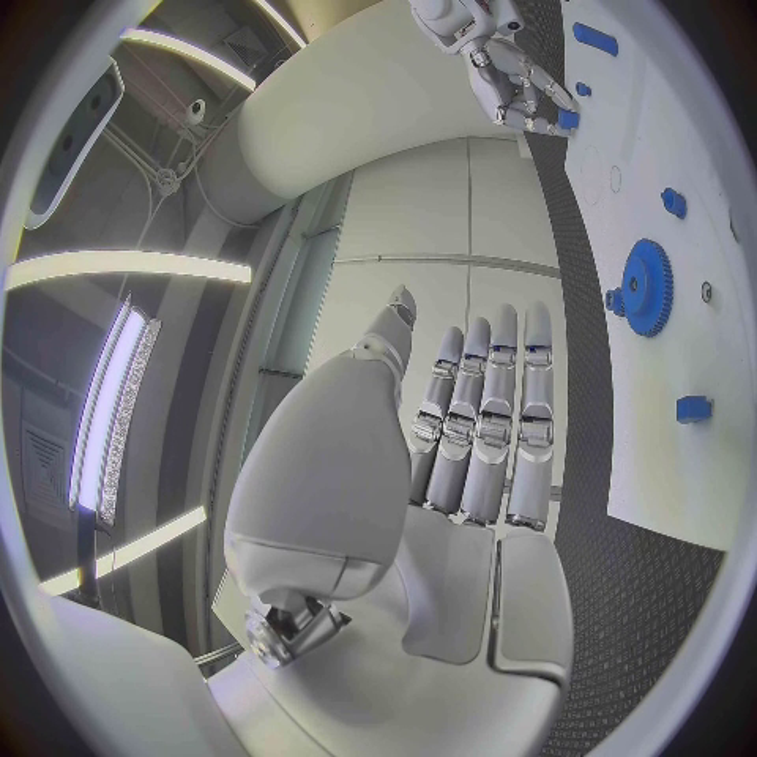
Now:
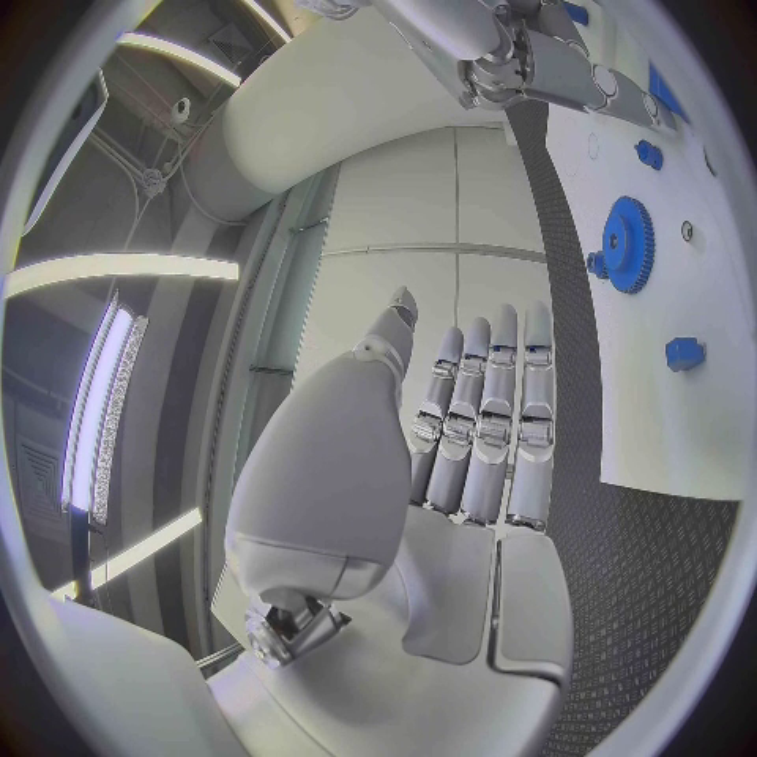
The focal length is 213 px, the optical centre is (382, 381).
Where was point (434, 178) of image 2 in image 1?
[447, 189]
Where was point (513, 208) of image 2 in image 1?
[525, 222]
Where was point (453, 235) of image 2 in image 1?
[466, 247]
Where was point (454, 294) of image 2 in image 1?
[466, 306]
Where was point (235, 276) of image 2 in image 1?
[247, 279]
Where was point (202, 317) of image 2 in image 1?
[213, 318]
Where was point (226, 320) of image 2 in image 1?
[237, 322]
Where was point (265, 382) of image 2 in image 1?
[274, 384]
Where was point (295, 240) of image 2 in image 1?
[307, 245]
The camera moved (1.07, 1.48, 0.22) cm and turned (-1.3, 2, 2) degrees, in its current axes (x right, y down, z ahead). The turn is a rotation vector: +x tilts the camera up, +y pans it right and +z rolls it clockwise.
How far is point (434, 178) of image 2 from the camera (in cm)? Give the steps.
In image 1: (447, 189)
Lens distortion: too large to triangulate
Estimated depth ~ 113.2 cm
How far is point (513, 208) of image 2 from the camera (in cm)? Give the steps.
In image 1: (525, 222)
Lens distortion: too large to triangulate
Estimated depth ~ 95.3 cm
